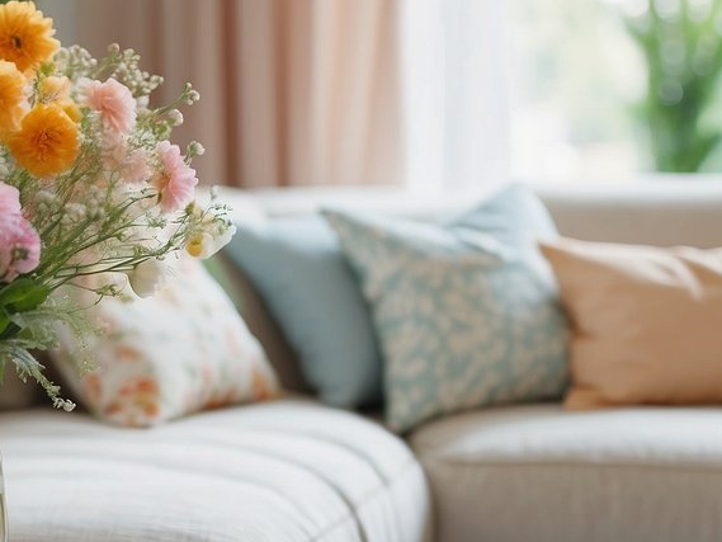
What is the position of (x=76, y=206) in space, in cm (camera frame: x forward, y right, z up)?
(142, -25, 6)

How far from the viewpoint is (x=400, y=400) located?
2.79 meters

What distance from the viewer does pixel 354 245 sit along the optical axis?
292cm

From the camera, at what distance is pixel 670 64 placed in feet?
12.7

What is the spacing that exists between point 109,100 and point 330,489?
0.91 m

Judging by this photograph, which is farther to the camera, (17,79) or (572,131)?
(572,131)

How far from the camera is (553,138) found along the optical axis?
156 inches

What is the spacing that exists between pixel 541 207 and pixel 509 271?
0.99 feet

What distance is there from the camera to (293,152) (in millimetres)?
3790

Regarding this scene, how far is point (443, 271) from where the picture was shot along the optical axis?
2869 millimetres

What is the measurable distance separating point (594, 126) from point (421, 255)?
3.96 ft

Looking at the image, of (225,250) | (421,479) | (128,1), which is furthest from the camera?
(128,1)

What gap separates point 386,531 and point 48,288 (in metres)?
0.94

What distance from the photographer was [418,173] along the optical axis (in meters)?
3.79

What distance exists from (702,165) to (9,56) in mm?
2722

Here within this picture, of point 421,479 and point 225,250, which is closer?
point 421,479

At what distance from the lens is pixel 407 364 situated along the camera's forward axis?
2804mm

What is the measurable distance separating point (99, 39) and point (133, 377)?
1.53 metres

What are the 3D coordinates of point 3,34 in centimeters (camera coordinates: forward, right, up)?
(141, -32, 21)

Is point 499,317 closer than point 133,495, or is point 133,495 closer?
point 133,495

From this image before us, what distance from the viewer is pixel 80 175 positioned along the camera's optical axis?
1.43 m

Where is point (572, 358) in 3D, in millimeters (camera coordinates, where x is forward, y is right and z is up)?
(2913, 376, -155)

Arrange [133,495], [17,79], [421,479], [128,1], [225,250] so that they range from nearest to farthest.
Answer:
[17,79] < [133,495] < [421,479] < [225,250] < [128,1]
